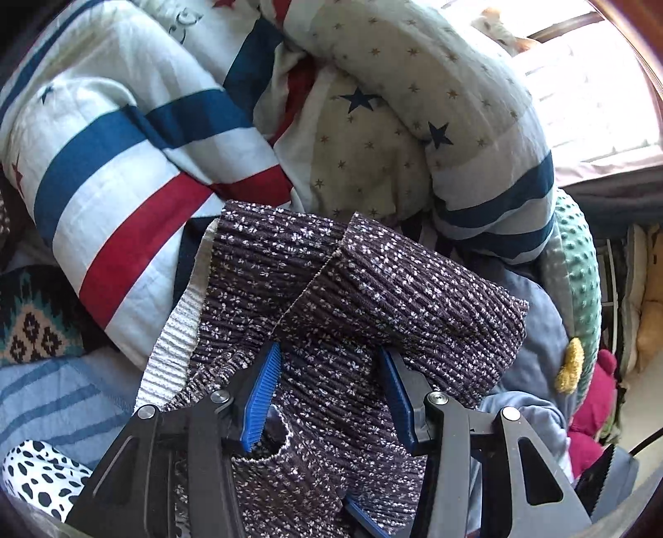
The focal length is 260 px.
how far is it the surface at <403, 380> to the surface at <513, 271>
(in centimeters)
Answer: 27.4cm
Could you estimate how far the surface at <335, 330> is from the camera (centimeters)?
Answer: 11.0cm
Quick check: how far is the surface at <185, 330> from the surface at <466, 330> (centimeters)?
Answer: 14.5cm
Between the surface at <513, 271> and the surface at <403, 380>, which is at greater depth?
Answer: the surface at <513, 271>
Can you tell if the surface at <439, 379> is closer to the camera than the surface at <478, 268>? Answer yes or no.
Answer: yes
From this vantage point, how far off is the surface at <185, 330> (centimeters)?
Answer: 12.2cm
